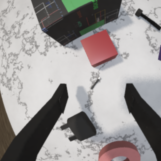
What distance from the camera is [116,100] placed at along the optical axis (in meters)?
0.150

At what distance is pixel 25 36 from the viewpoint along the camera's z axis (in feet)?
0.576

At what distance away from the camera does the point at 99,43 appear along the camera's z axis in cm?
11.9

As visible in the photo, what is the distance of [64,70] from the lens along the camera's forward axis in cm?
16.3

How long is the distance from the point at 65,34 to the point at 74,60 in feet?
0.137

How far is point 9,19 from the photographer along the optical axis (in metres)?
0.185

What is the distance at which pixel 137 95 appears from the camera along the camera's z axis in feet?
0.313

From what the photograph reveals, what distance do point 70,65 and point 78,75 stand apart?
0.060 ft

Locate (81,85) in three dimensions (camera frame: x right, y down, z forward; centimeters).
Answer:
(0.2, 0.7, 15.9)

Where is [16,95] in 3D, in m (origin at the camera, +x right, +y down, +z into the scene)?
(-0.119, 0.028, 0.184)

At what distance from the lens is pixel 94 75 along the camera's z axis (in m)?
0.154

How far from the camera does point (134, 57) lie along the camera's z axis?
14.2 centimetres

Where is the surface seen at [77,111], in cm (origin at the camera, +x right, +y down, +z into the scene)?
(-0.5, 4.5, 16.2)

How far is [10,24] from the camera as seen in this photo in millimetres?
184
